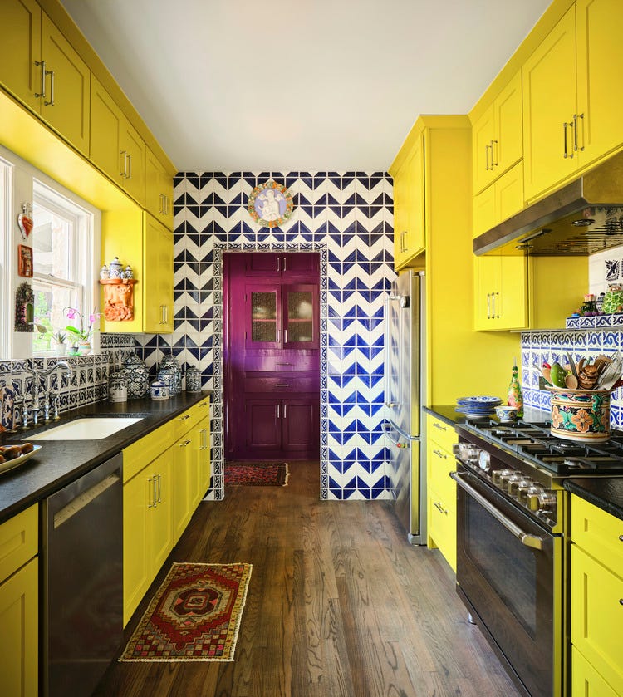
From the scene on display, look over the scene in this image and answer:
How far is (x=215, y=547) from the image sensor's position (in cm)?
296

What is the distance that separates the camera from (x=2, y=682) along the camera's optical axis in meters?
1.12

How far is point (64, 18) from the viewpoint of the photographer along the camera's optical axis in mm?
1875

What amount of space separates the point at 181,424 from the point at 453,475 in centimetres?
165

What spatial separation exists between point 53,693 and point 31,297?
1709mm

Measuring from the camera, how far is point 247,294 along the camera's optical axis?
5230mm

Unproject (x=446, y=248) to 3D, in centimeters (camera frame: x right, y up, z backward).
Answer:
(85, 63, -291)

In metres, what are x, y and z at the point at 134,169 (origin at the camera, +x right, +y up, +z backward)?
(-1.10, 1.11, -2.88)

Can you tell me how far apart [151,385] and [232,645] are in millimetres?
1839

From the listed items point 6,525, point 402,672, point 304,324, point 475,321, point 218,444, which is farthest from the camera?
point 304,324

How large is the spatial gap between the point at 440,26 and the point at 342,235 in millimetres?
1833

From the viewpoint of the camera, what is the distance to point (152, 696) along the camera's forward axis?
66.7 inches

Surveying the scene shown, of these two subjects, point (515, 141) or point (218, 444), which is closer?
point (515, 141)

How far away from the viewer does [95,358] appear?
311 centimetres

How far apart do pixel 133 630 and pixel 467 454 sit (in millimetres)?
1698

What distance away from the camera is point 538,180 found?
2.10 m

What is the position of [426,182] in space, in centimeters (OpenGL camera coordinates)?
(73, 105, -291)

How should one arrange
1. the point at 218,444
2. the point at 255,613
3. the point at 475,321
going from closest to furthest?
the point at 255,613, the point at 475,321, the point at 218,444

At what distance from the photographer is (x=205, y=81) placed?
250 centimetres

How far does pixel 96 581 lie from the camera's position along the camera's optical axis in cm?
162

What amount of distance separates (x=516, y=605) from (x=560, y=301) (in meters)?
1.46

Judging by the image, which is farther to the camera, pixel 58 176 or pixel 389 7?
pixel 58 176

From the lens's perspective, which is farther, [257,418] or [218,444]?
[257,418]
